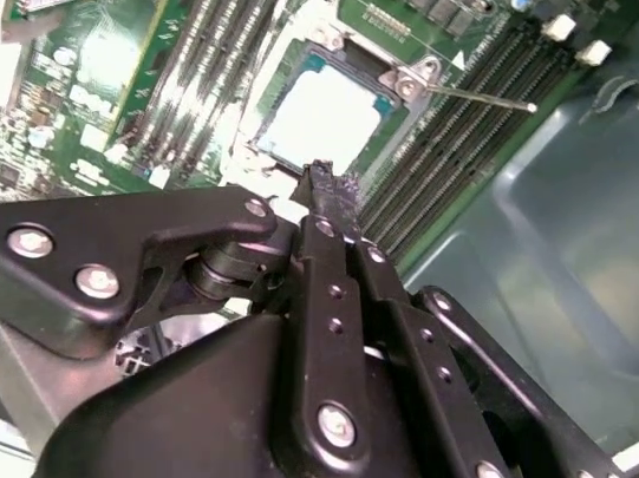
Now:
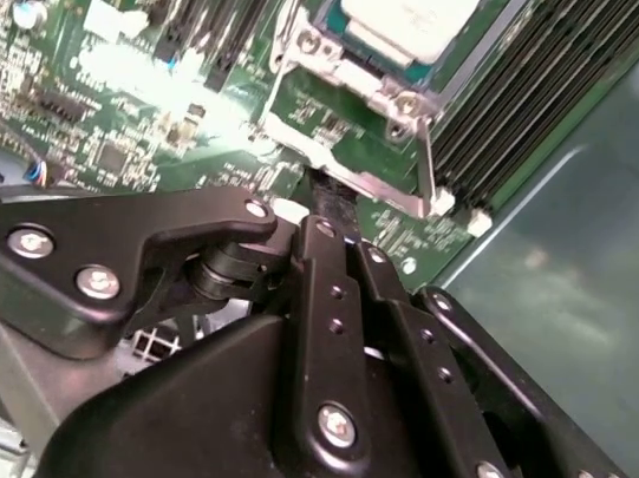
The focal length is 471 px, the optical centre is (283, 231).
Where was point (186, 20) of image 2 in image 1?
[156, 143]
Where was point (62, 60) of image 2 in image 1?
[64, 165]
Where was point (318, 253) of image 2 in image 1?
on the gripper
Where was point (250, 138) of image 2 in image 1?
hidden
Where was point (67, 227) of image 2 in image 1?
on the gripper
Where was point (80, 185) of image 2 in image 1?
hidden
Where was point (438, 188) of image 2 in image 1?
hidden
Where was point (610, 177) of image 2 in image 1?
[469, 262]
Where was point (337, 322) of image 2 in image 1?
on the gripper
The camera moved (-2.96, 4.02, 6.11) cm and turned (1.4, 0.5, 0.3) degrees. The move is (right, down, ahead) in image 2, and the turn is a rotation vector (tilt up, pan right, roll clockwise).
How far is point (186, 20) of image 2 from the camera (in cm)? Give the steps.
In image 1: (156, 143)
Lens distortion: small
With the camera's turn undone = (156, 143) rotated by (-1.4, -0.5, -0.3) degrees = (152, 155)
Disparity in y = 155 - 20 = 135 px
Pixels from centre = 155 - 231 = -76 px
Depth = (focal length · move down - pixels from centre · move ahead) / disparity = (471 · 4.02 - (-76) · 6.11) / 135 = (1893.42 - (-464.36)) / 135 = 2357.78 / 135 = 17.5 cm
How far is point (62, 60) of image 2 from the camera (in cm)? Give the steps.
In image 1: (64, 165)
Lens distortion: small
With the camera's turn undone = (64, 165) rotated by (-1.4, -0.5, -0.3) degrees = (59, 178)
Disparity in y = 178 - 60 = 118 px
Pixels from centre = 178 - 231 = -53 px
Depth = (focal length · move down - pixels from centre · move ahead) / disparity = (471 · 4.02 - (-53) · 6.11) / 118 = (1893.42 - (-323.83)) / 118 = 2217.25 / 118 = 18.8 cm
